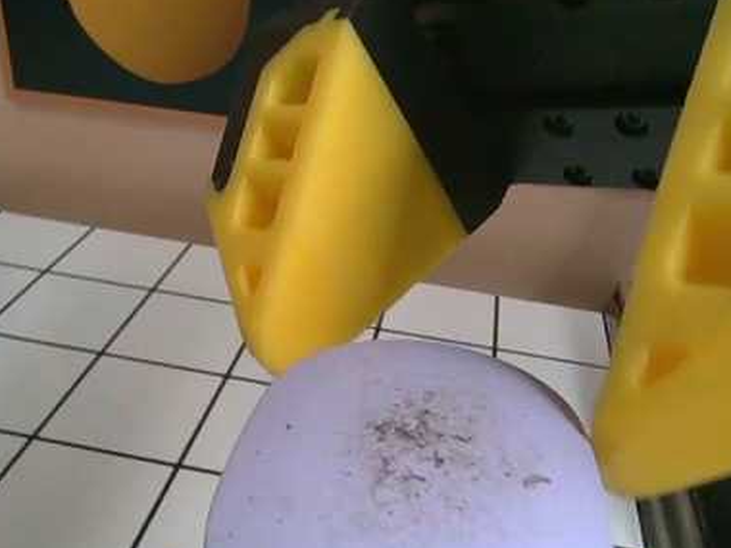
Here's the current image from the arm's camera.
How far is point (370, 258) from point (680, 200)? I need it in mm. Digits only.
Answer:
68
Point (147, 302) farther than point (370, 258) by? I need it in mm. Digits only.
Answer:
502
Find the distance between point (243, 37) and the camera. I need it in mm. Digits only.
Answer:
718
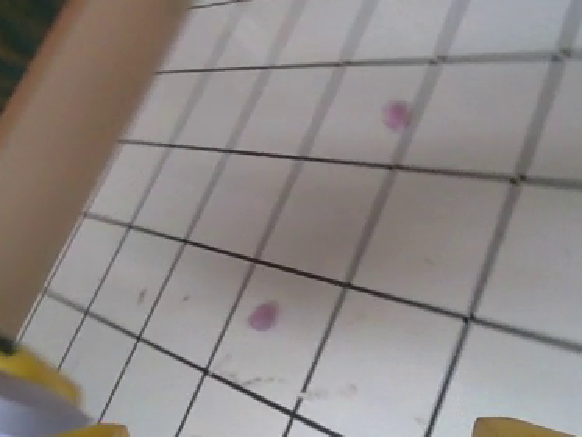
How far is point (169, 264) from point (234, 400)? I need it in mm. Digits only.
Answer:
173
Point (169, 264) farther than point (234, 400) by? I need it in mm. Digits only.
Answer:
124
Find the distance between point (85, 47) and the camera. I need it in mm. Digits only.
Answer:
795
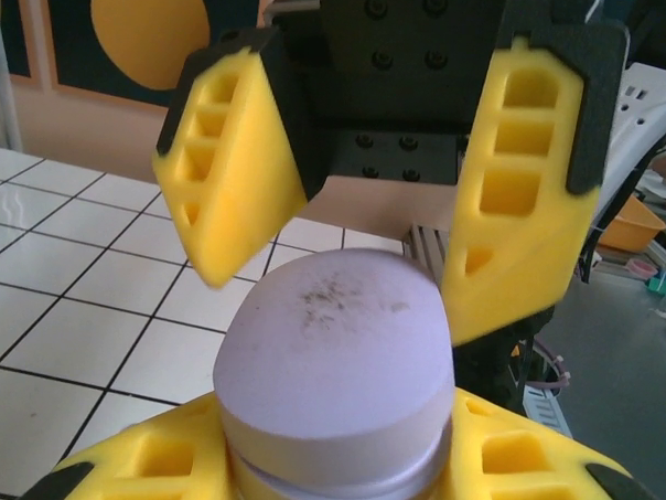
How far is point (365, 96) from point (74, 103)? I need it in mm. Digits only.
Answer:
736
Point (74, 103) farther than point (550, 419) by? I need it in mm. Digits only.
Answer:
241
Find the distance between point (303, 474) and the camera. I need it in mm. Digits only.
Answer:
59
